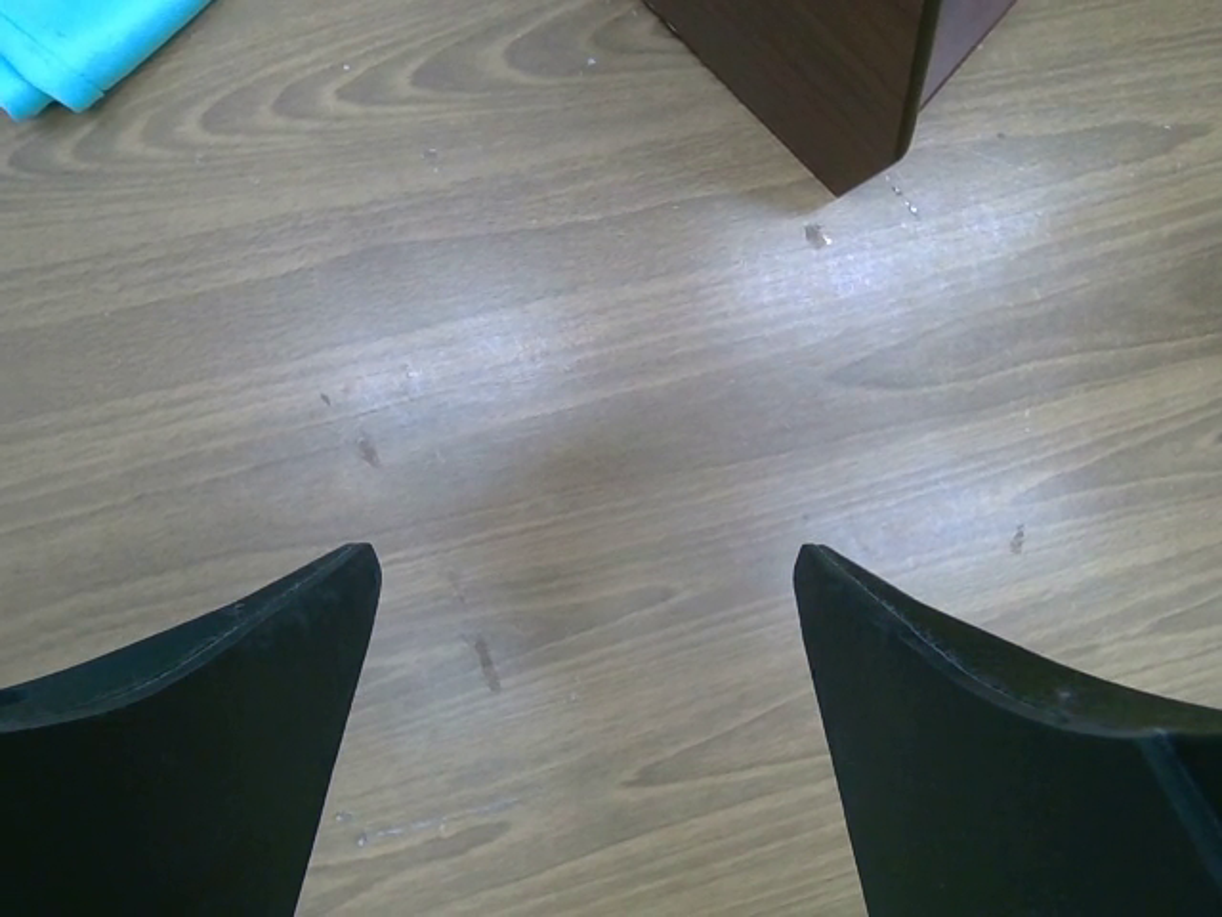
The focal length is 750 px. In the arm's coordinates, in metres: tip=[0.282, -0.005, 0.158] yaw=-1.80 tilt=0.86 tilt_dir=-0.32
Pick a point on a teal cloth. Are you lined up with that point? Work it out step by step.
Teal cloth: at (65, 48)
Where the gripper would land if lowered straight down: (561, 508)
Offset right in the picture ≈ -0.165 m
Offset up in the picture ≈ 0.157 m
Picture right, in the arm's axes = (cos(yaw), sin(yaw)) = (cos(-1.80), sin(-1.80)) = (-0.227, -0.974)
Picture up, in the arm's axes = (-sin(yaw), cos(yaw)) = (0.974, -0.227)
Move = offset right · picture right + offset up · picture up = -0.165 · (-0.227, -0.974) + 0.157 · (0.974, -0.227) = (0.190, 0.125) m
Goal = tip + move = (0.282, -0.005) + (0.190, 0.125) = (0.472, 0.120) m
Distance to move = √(0.190² + 0.125²) = 0.227 m
Lined up (within 0.02 m)? 0.227 ≥ 0.02, so no
